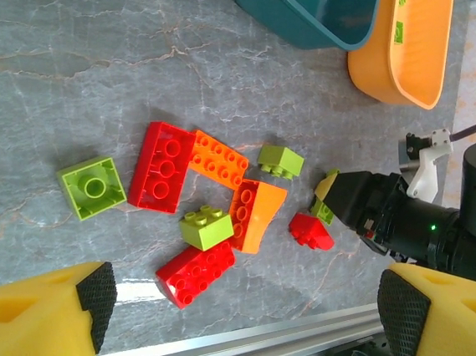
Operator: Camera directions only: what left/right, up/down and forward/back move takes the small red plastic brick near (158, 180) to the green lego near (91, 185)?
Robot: left 36 mm / down 1 mm / back 29 mm
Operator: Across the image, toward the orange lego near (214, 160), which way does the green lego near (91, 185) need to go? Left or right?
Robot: right
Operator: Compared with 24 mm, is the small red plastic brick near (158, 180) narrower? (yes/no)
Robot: no
